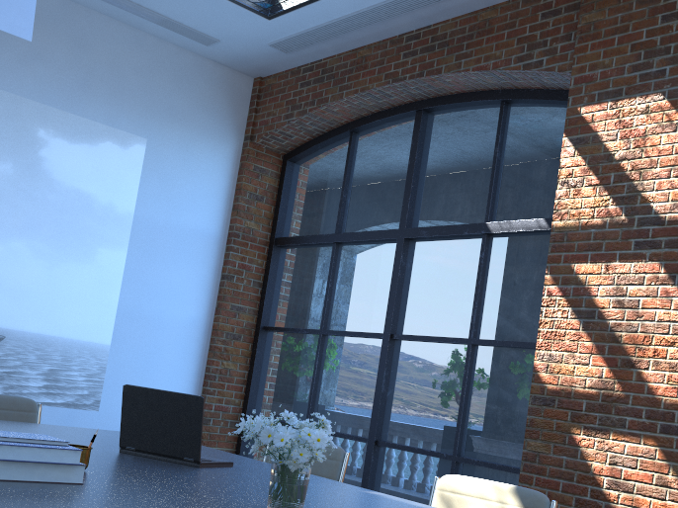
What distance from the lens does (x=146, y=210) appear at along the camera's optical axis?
7.68 m

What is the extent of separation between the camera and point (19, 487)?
2.30 meters

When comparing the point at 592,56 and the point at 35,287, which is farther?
the point at 35,287

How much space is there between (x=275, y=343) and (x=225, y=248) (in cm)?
99

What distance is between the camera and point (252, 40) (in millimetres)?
7511

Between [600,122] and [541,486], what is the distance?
2.17m

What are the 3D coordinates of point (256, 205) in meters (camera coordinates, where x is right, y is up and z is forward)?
(-0.77, 0.45, 8.27)

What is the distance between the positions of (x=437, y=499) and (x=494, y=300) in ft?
9.15

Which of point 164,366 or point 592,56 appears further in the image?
point 164,366

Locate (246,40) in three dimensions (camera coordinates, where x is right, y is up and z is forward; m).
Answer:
(-0.77, 1.79, 7.53)

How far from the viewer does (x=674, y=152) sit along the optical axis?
4762 mm

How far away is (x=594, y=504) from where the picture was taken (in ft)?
15.2

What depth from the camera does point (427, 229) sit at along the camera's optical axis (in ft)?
22.1

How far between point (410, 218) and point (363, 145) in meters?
1.04

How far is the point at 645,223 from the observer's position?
15.7 ft

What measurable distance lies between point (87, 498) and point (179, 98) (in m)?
6.03

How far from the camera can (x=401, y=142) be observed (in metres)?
7.32

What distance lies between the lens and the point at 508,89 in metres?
6.39

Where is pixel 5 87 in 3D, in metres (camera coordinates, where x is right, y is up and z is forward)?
(-2.57, 1.28, 6.97)

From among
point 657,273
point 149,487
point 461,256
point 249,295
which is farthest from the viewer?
point 249,295

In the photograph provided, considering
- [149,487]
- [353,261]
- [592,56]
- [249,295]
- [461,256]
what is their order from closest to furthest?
[149,487] → [592,56] → [461,256] → [353,261] → [249,295]

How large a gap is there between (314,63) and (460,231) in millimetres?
2239

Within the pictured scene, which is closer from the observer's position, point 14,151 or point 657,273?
point 657,273
